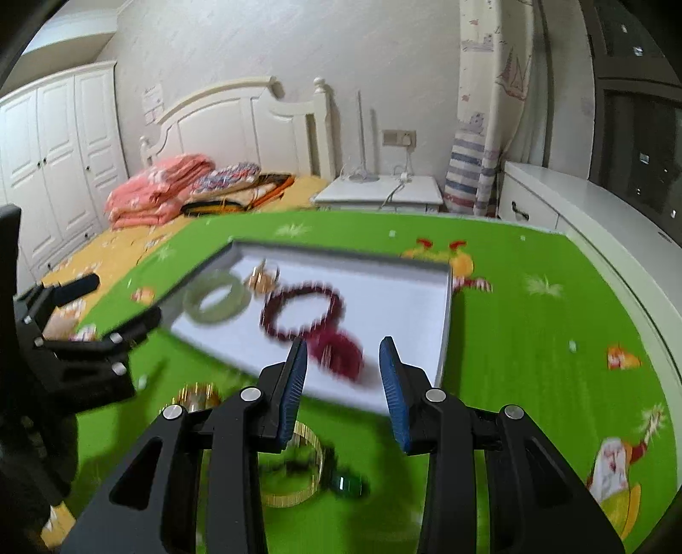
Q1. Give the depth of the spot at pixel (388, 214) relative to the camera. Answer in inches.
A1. Roughly 17.5 in.

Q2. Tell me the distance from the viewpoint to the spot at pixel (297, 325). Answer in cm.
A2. The spot at pixel (297, 325) sits about 24.5 cm away.

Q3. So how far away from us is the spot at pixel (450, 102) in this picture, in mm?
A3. It's roughly 1001 mm from the lens.

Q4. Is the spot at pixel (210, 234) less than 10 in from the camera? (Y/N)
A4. N

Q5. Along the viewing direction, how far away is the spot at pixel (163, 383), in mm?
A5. Approximately 193 mm.

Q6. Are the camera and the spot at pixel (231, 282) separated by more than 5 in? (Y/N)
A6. Y

